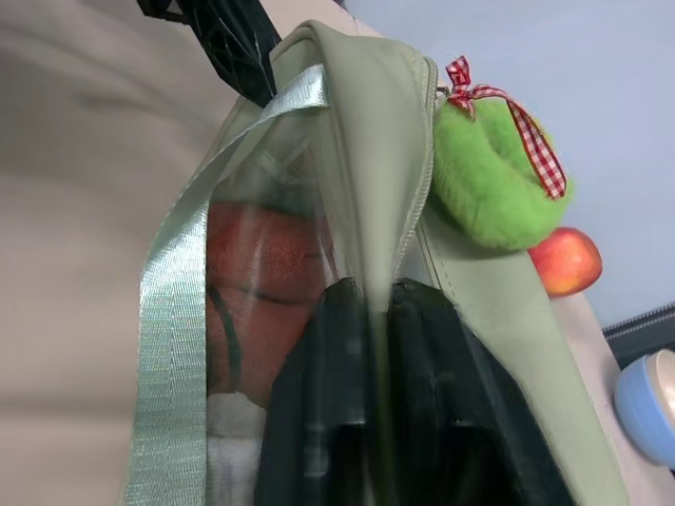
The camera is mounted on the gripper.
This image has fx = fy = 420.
### Depth to the point at column 347, row 344, please. I need it in cm.
6.9 centimeters

### For this photo, is the point at column 94, row 110 or the point at column 341, row 237 closer to the camera?
the point at column 341, row 237

### Need depth of the point at column 373, row 460 from the camera. I need it in cm.
6.5 centimeters

### If I'm looking through this camera, how far away is the point at column 52, row 294, in cm?
18.4 centimeters

### Need depth of the point at column 617, row 417 from the camera. I need it in cm.
47.4 centimeters

### Range to the point at column 653, row 367, in cm?
43.8 centimeters

